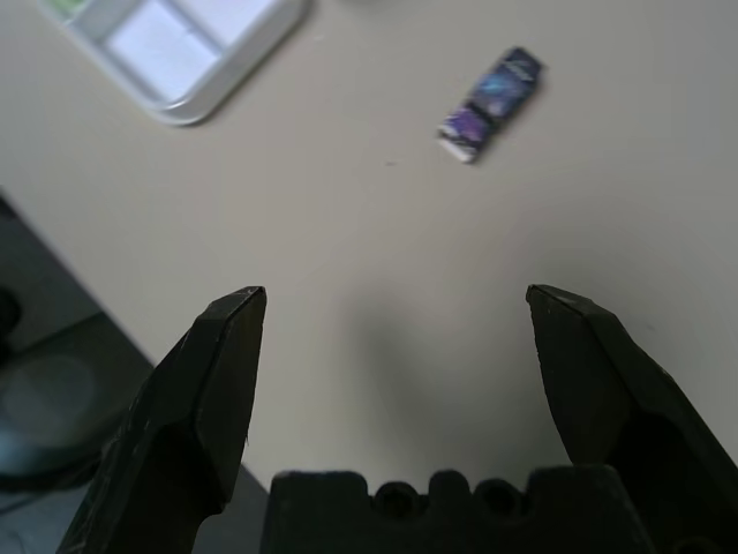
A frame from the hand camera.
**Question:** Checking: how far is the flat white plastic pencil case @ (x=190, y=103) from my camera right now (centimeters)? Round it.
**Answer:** 19 cm.

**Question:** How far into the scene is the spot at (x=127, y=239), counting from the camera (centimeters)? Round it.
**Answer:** 20 cm.

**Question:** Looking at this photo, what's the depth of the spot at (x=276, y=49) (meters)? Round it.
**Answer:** 0.19 m.

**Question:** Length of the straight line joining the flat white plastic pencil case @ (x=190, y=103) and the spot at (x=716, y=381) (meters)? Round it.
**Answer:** 0.24 m.

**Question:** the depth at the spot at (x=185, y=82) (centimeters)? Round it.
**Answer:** 20 cm.

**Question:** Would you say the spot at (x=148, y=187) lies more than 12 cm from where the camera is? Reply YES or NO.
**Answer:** YES.

